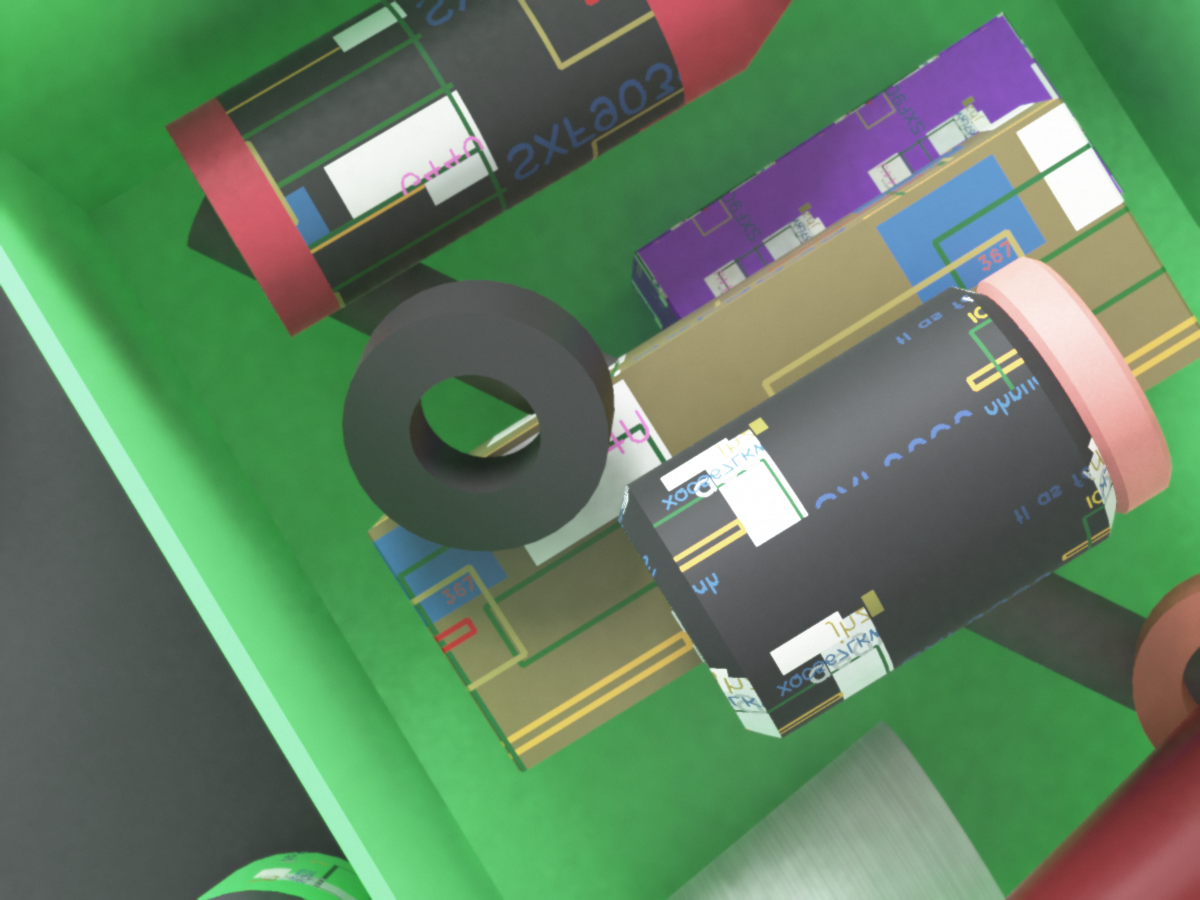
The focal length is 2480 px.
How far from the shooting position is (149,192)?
30.36 inches

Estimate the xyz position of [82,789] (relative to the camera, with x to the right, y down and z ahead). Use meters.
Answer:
(-0.159, 0.104, 0.762)

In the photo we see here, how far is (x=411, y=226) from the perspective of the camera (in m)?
0.631

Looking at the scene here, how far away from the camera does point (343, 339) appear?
76.8 cm

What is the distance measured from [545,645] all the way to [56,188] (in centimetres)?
21.1

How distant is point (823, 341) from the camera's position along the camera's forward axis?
624 millimetres

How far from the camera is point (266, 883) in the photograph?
0.671 meters

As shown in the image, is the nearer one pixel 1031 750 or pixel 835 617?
pixel 835 617

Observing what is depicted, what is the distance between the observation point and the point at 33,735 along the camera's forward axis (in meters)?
0.763

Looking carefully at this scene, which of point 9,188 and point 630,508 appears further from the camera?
point 9,188

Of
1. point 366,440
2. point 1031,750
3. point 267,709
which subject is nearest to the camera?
point 267,709

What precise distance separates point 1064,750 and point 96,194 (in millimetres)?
340

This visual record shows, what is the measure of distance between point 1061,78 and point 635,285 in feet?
0.489

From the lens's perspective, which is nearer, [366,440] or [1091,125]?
[366,440]

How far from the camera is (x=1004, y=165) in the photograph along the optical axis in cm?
61.8

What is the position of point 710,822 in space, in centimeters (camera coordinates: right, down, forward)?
(3.4, 11.4, 75.9)

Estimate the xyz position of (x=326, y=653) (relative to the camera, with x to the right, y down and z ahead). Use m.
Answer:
(-0.076, 0.057, 0.690)

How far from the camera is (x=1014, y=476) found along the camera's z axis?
555 mm

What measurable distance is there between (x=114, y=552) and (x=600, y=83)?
238mm

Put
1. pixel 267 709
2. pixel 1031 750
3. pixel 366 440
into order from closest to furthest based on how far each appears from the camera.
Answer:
1. pixel 267 709
2. pixel 366 440
3. pixel 1031 750

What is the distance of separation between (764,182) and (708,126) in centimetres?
7.6

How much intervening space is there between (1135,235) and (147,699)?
0.335m

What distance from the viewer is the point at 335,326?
2.521 ft
